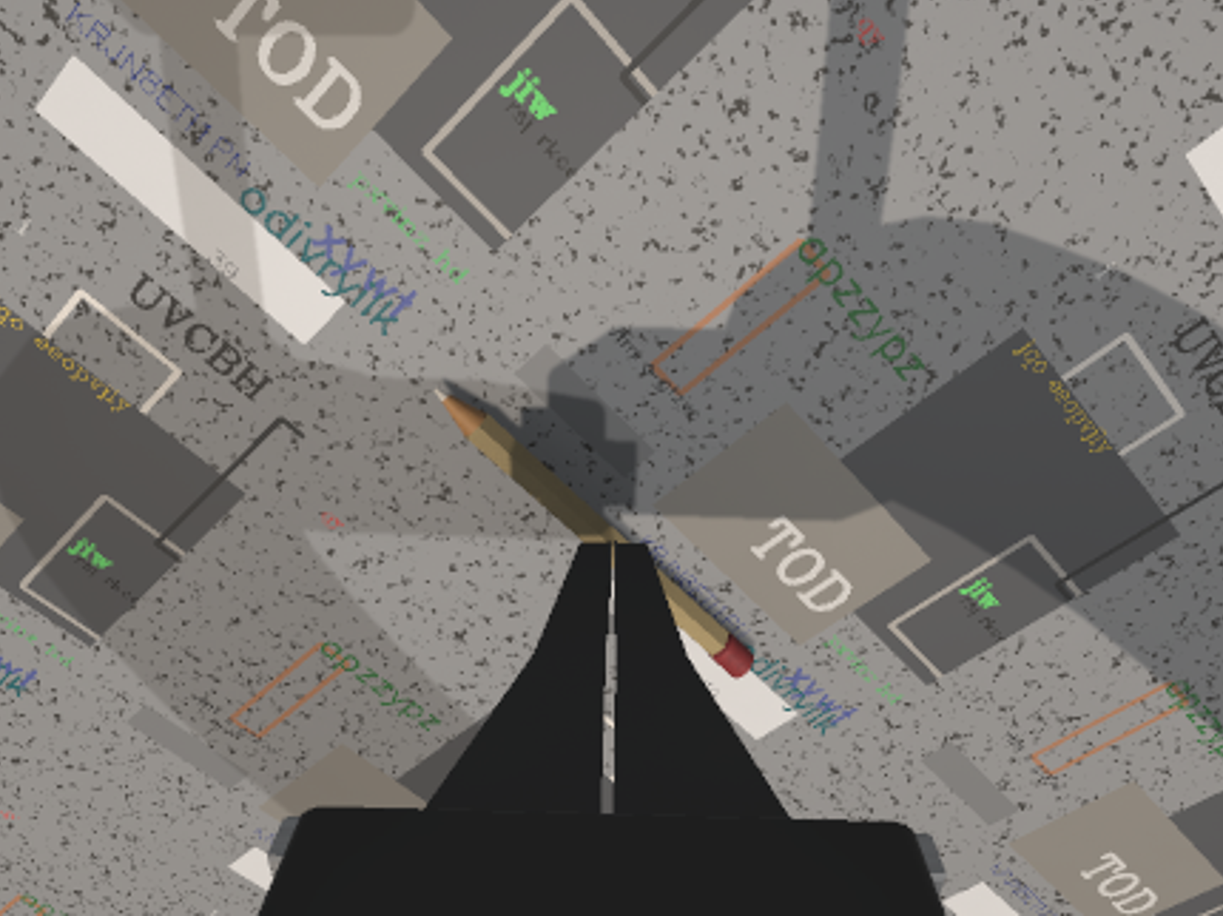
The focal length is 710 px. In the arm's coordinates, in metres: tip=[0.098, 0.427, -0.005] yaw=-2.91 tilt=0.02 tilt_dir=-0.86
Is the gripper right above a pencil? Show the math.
Pencil: at (590, 527)
Going straight down, the gripper lands at: (615, 493)
Error right in the image: about -0.006 m
Error up in the image: about -0.005 m
Image right, in the arm's axes = (cos(yaw), sin(yaw)) = (cos(-2.91), sin(-2.91)) = (-0.973, -0.230)
Image up, in the arm's axes = (-sin(yaw), cos(yaw)) = (0.230, -0.973)
Move = error right * image right + error up * image up = -0.006 * (-0.973, -0.230) + (-0.005) * (0.230, -0.973) = (0.005, 0.006) m
New position = tip + move = (0.098, 0.427) + (0.005, 0.006) = (0.103, 0.433) m
Length of the move = sqrt(0.005^2 + 0.006^2) = 0.008 m
Lined up (within 0.02 m)? 0.008 < 0.02, so yes
